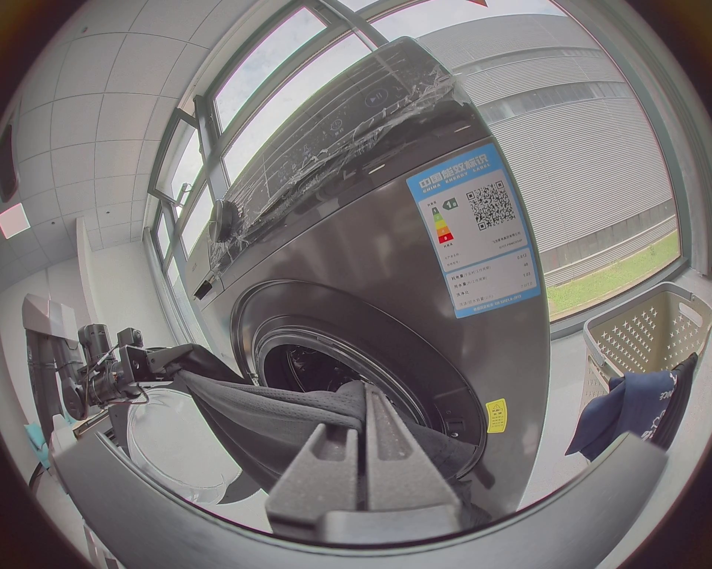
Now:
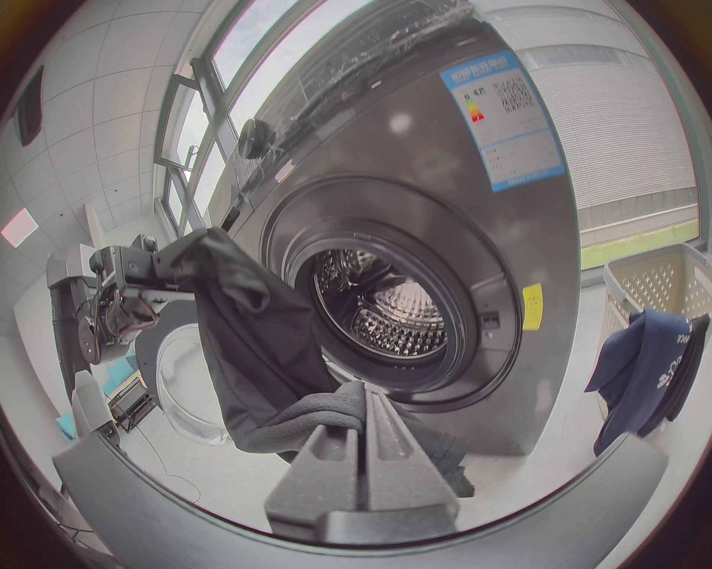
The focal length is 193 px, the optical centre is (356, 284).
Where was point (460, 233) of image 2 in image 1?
[422, 352]
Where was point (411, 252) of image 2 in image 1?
[372, 361]
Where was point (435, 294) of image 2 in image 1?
[399, 400]
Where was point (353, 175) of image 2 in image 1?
[314, 283]
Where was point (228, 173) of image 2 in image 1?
[202, 244]
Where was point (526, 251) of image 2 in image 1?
[489, 371]
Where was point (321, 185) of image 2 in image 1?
[284, 285]
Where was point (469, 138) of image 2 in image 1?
[434, 261]
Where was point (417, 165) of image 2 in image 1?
[377, 285]
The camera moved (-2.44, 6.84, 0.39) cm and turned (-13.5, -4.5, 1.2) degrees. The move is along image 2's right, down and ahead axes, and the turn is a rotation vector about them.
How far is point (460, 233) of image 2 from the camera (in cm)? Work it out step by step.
In image 1: (422, 352)
Lens distortion: too large to triangulate
Depth ≈ 16.4 cm
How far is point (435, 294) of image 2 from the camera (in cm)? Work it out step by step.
In image 1: (399, 400)
Lens distortion: too large to triangulate
Depth ≈ 20.8 cm
